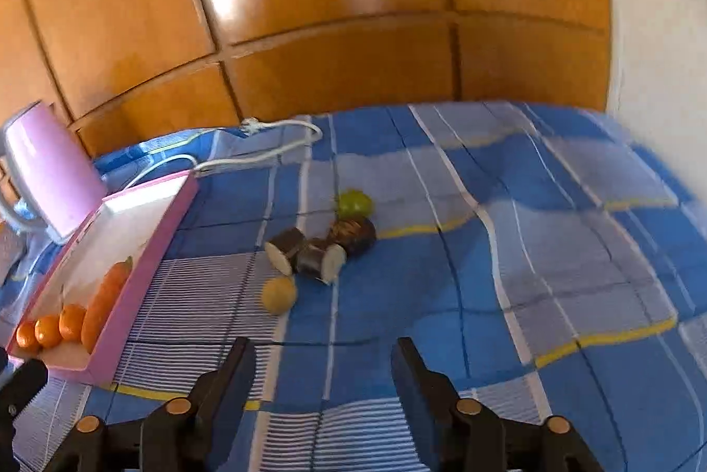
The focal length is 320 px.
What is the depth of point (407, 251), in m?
0.260
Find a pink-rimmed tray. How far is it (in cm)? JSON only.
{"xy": [157, 249], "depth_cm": 30.6}
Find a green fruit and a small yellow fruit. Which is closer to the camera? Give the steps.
Green fruit: at (354, 203), depth ≈ 28.6 cm
Small yellow fruit: at (279, 294), depth ≈ 23.2 cm
Compare the depths: 23.2 < 28.6
Closer: small yellow fruit
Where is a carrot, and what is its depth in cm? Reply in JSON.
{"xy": [105, 298], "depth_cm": 25.6}
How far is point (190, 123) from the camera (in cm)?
52.7
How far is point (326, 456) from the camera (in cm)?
15.0
